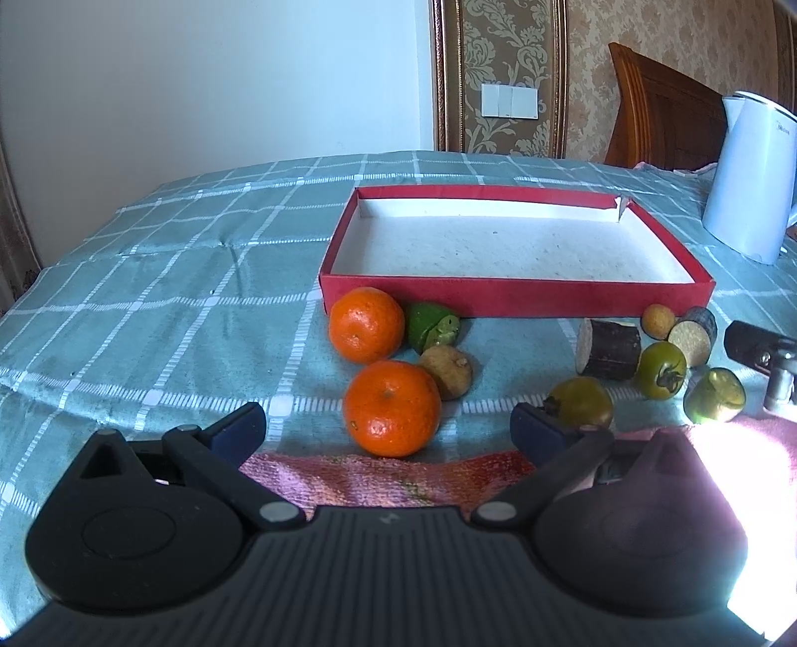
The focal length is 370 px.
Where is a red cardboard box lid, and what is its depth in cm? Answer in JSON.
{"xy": [477, 250], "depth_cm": 31.9}
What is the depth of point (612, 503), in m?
0.054
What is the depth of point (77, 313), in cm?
27.9
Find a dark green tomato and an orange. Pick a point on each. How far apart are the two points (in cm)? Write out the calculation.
Dark green tomato: pixel (660, 376), depth ≈ 16.2 cm
Orange: pixel (391, 400), depth ≈ 15.3 cm
Difference across the image ≈ 14.8 cm
Depth difference = 16.2 − 15.3 = 0.9 cm
Straight-line distance = √(difference across the image² + depth difference²) = √(14.8² + 0.9²) = 14.8 cm
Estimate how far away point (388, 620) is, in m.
0.036
